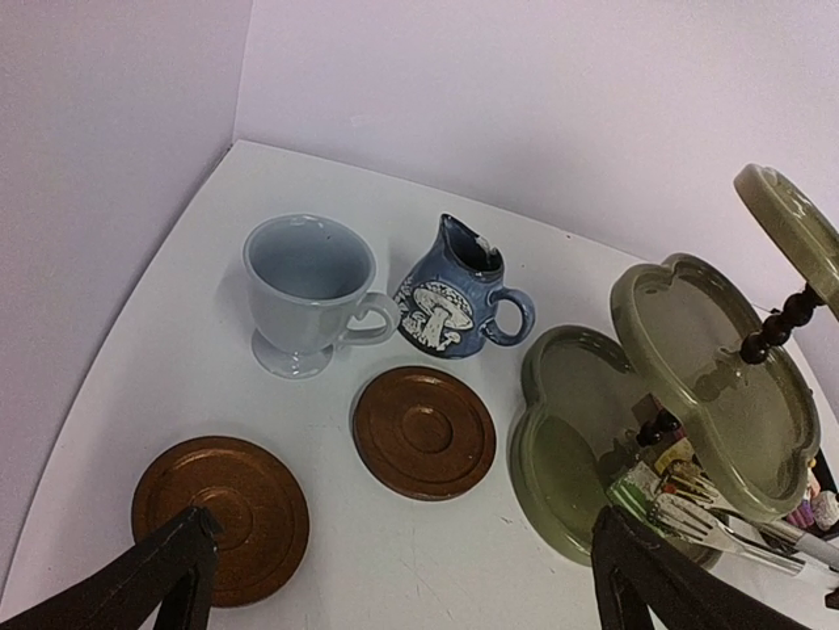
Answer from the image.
- Are both of these false from the camera's view: 'the white mug is right of the gripper' and 'the gripper is left of the white mug'?
a. no
b. yes
- b
- If you kept only the pixel columns with index above width / 2, would the brown coaster seen at (228, 475) still be visible?
a. yes
b. no
- b
- If the image centre were the origin and the x-axis pointed left, would the brown coaster seen at (228, 475)'s x value be positive or negative?
a. positive
b. negative
- a
- Which direction, right or left, in the camera's frame, would you tell someone to slide the gripper so it sits level with the white mug side to side?
a. right
b. left
- b
